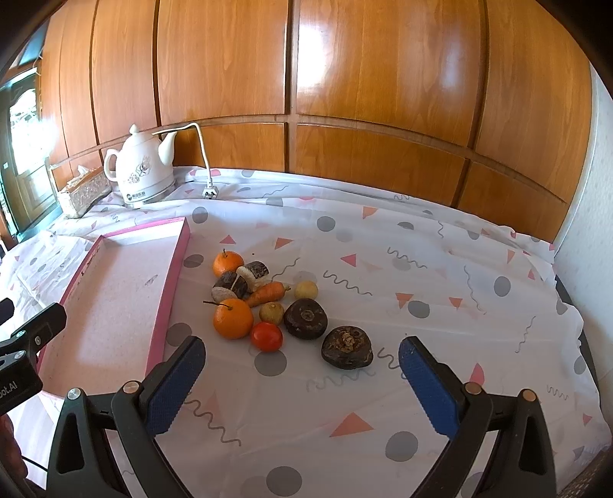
Suppose the lens is sharp at the distance of the white electric kettle. Is the red tomato near (267, 336) blurry from being behind the focus or in front of the focus?
=> In front of the focus.
If this image were split down the middle into two tiles, which tile would hold the white electric kettle, right or left?
=> Left.
If the arm on the image's right takes whichever of the two is further right, which does it take, the white electric kettle or the red tomato near (267, 336)?
=> The red tomato.
With only the camera's flash as light, would the white electric kettle receive less flash light than the red tomato near (267, 336)?
=> Yes.
